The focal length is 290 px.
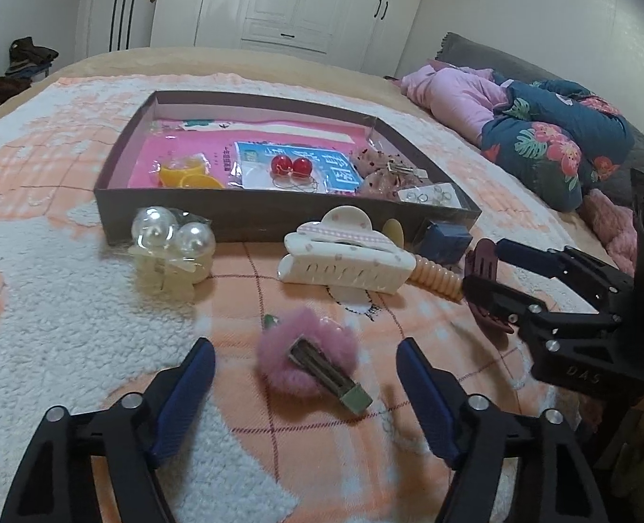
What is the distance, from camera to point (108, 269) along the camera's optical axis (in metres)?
0.125

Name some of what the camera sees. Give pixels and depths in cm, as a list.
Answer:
- pearl clip [169,250]: 11.8 cm
- pink fluffy clip [308,358]: 9.9 cm
- shallow brown box [256,215]: 16.4 cm

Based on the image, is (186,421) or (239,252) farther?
(239,252)

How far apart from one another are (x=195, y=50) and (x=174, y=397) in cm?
150.8

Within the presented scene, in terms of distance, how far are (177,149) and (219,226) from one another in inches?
5.40

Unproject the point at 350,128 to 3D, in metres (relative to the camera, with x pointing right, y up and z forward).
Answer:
(0.042, 0.186, 0.378)

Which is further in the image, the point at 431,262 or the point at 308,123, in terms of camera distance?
the point at 308,123

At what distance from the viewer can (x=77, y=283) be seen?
111mm

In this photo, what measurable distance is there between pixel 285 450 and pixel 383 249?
11.7 centimetres

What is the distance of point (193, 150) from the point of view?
0.240 m

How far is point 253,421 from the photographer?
3.85 inches

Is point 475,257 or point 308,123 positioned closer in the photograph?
point 475,257

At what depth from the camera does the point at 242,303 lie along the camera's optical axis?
138mm

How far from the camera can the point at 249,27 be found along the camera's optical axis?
1853 mm

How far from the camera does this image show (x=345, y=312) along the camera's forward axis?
155 mm

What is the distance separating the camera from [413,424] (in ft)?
0.373

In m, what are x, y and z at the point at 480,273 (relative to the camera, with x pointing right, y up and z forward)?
(0.133, -0.009, 0.219)

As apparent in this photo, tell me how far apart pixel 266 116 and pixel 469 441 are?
14.65 inches
